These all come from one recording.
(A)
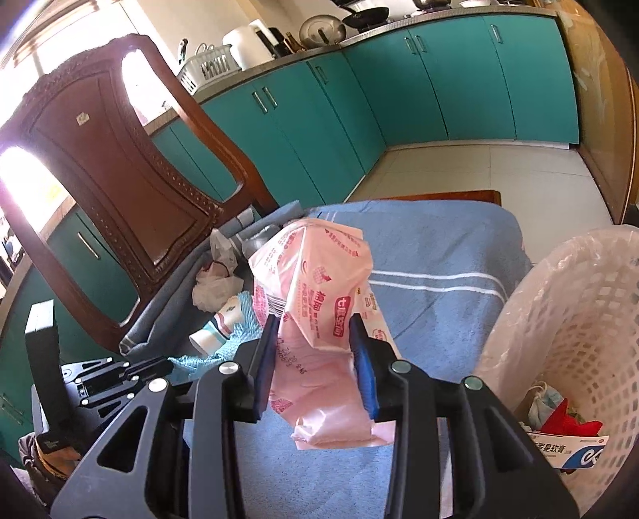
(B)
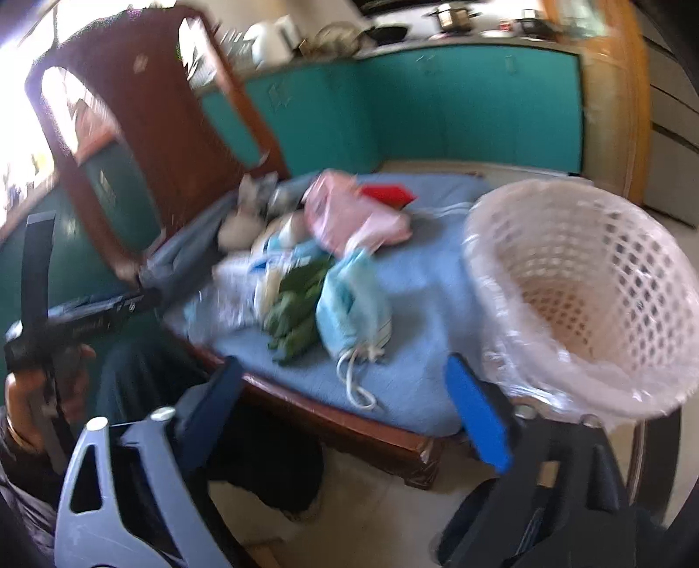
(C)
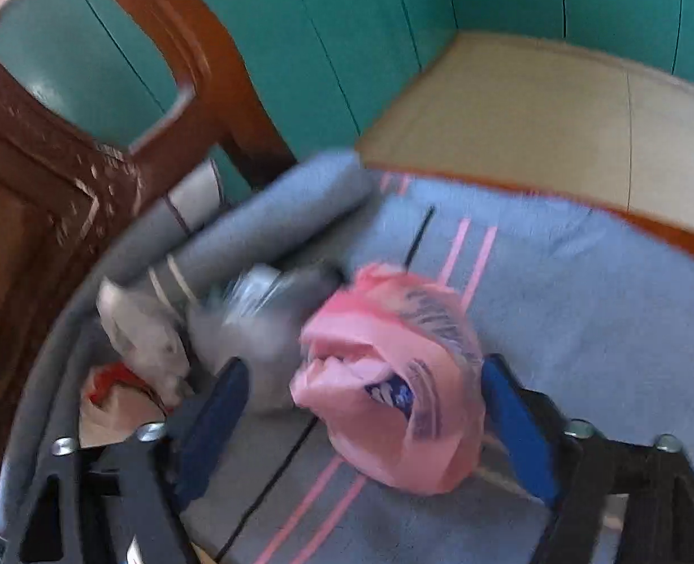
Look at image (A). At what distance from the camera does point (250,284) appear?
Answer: Roughly 33.7 cm from the viewpoint.
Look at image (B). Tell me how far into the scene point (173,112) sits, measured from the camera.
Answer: Maybe 31.8 cm.
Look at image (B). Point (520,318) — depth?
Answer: Close to 13.4 cm.
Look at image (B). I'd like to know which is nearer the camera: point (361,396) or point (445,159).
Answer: It's point (361,396).
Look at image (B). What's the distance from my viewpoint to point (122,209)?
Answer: Around 43.3 cm.
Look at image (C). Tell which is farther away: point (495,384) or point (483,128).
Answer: Point (483,128).
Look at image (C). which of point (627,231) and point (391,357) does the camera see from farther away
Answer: Probably point (627,231).
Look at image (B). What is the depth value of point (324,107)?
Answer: 105.6 cm.
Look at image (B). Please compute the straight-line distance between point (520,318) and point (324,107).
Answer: Around 126.5 cm, point to point.
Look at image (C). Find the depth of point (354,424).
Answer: The depth is 9.9 cm.
